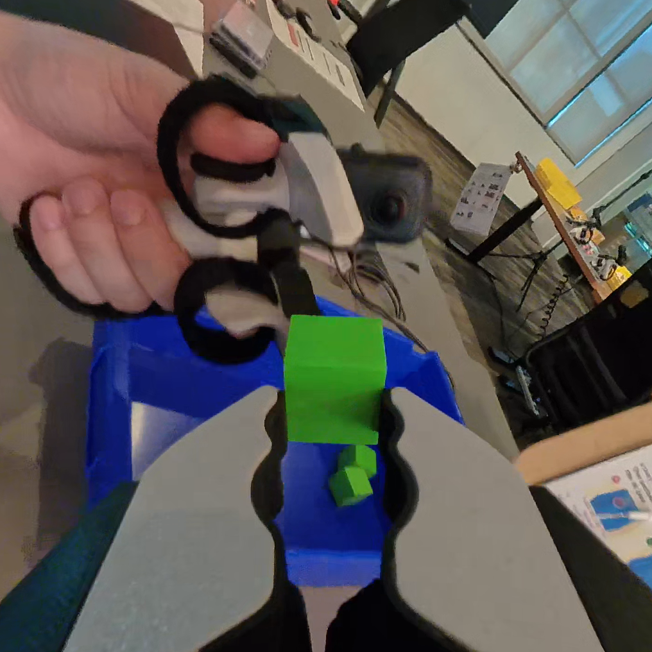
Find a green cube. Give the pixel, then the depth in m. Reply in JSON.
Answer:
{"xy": [333, 380], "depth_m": 0.127}

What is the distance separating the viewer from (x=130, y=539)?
0.253ft

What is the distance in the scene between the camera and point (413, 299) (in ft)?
2.949

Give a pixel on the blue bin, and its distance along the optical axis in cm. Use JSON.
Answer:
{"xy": [186, 387], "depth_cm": 40.8}

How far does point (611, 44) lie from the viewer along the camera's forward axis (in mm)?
5536

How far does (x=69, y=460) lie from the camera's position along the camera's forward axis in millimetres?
309

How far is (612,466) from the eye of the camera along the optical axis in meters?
0.431

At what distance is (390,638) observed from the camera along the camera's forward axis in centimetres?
6.8

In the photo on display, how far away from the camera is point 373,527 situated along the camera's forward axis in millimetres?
440
